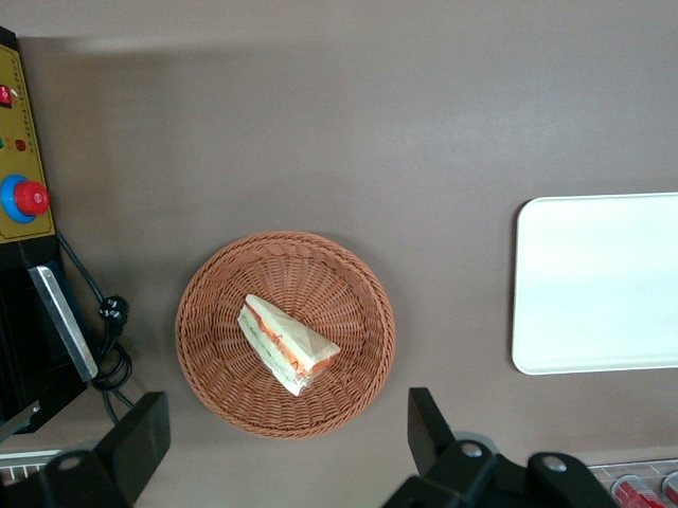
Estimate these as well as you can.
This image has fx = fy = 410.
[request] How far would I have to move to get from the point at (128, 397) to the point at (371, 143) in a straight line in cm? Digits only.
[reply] 51.7
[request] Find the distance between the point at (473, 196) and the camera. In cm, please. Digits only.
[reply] 57.3
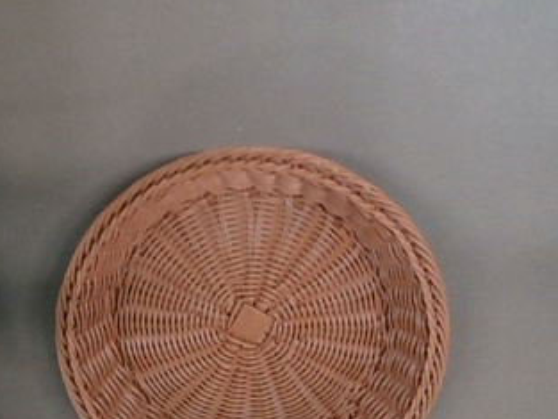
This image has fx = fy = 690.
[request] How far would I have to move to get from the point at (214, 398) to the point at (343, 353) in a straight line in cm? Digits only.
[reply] 11.2
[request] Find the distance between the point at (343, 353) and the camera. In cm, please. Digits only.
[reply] 56.1
